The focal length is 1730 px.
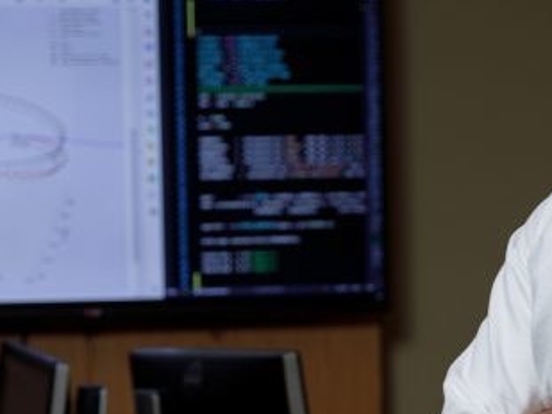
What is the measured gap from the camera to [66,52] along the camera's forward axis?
314 cm

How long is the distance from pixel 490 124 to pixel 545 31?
0.22 metres

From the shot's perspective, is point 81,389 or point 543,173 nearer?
point 81,389

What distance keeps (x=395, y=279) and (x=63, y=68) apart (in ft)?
2.60

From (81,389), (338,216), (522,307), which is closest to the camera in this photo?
(522,307)

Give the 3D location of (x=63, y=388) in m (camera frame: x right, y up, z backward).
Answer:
(-0.32, -0.28, -2.62)

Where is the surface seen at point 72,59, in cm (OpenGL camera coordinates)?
(-37, 27, -314)

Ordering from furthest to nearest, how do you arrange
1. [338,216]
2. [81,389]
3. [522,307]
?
[338,216] → [81,389] → [522,307]

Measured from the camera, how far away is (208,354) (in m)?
2.74

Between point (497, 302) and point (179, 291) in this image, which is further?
point (179, 291)

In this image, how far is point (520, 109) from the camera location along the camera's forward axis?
349 centimetres

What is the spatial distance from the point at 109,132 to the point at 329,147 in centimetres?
41

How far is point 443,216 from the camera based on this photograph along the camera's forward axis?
3.45 m

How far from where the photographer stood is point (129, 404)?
127 inches

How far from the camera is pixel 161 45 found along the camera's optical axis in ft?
10.4

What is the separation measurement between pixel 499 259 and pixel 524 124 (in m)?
0.27

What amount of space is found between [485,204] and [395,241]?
196 mm

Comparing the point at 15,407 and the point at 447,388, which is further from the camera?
the point at 15,407

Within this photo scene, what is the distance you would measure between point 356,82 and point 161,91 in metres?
0.37

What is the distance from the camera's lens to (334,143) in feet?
10.7

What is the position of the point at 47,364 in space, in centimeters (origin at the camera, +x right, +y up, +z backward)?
(-35, -24, -266)

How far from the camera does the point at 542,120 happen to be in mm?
3499

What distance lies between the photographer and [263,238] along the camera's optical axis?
3219 mm
